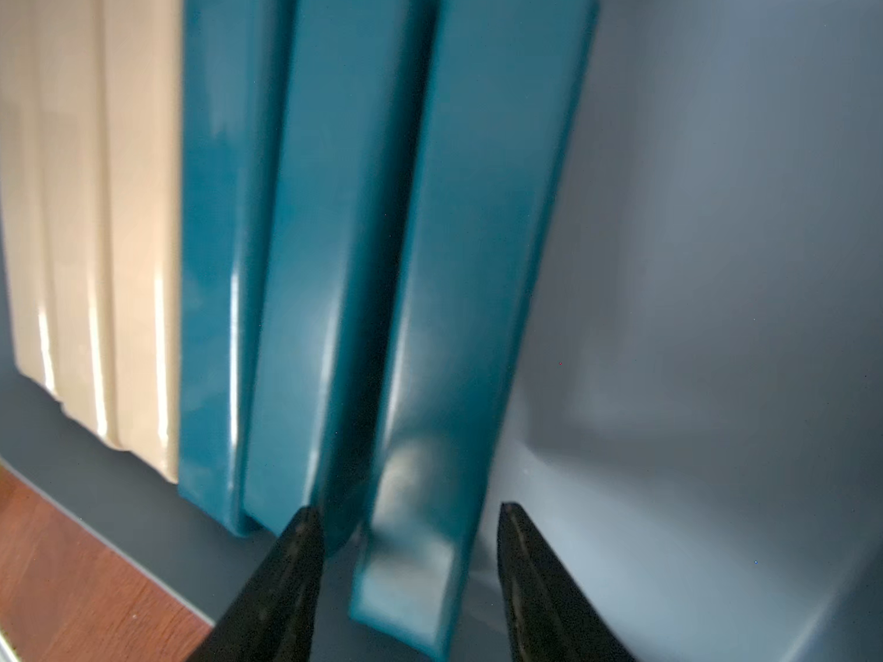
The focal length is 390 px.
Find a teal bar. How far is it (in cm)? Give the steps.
Position in the image: (454, 326)
Endpoints: (396, 301), (524, 328)
Span in the image = sqrt((524 - 396)**2 + (328 - 301)**2) = 131 px
Physical span ~ 2.6 cm
Distance = focal length * physical span / span in the image = 390 * 2.6 / 131 = 7.7 cm
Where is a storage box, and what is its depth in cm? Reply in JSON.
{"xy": [719, 265], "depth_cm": 9.0}
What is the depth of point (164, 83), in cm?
9.6
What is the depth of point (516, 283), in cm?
7.3
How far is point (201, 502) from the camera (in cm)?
11.9
